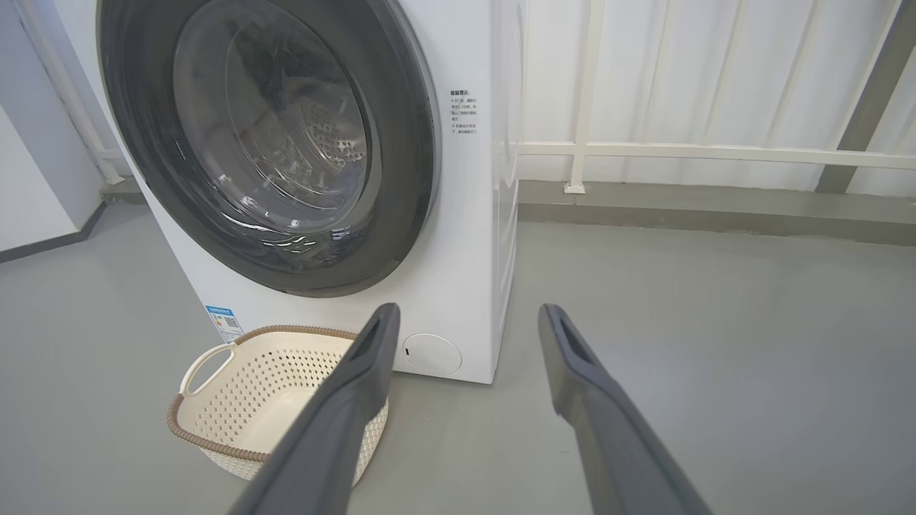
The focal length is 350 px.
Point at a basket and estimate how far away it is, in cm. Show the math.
Position in the image: (233, 417)
Opposite edges: (202, 450), (292, 326)
Apparent size = √((292 - 202)² + (450 - 326)²) = 153 px
Real size ≈ 21.8 cm
Distance = focal length × real size / apparent size = 350 × 21.8 / 153 = 49.9 cm
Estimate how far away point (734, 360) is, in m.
0.635
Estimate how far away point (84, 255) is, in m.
1.174
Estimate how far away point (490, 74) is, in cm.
35.4
